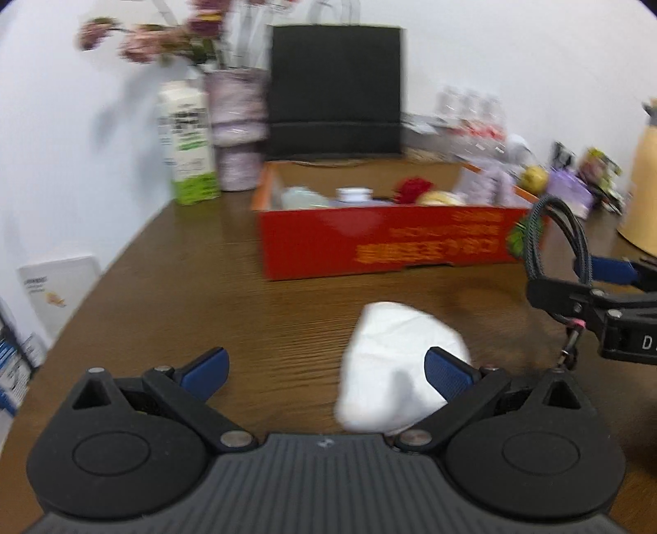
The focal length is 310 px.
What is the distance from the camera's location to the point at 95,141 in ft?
1.810

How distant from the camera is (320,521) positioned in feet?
0.121

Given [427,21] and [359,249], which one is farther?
[427,21]

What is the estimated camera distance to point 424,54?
549 mm

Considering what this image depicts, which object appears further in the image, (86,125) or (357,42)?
(86,125)

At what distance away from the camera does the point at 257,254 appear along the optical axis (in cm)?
34.2

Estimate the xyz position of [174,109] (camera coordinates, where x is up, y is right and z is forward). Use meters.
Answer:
(0.279, -0.260, 0.421)

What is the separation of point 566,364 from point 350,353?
14.9cm

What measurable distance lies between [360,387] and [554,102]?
0.964 m

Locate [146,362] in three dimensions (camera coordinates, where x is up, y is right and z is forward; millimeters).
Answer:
(-68, -138, 199)

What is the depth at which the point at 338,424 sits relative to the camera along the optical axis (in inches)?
6.39

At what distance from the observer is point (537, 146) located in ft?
2.225

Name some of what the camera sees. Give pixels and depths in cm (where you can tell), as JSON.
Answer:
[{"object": "red cardboard box", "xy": [386, 242], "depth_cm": 28.1}, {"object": "cable", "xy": [534, 234]}, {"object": "crumpled white cloth", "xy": [394, 362], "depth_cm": 18.4}]

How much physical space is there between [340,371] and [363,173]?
13.97 inches

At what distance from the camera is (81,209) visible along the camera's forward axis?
62.9 centimetres

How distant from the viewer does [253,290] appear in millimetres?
281

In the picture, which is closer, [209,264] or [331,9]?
[209,264]

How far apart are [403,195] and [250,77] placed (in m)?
0.358
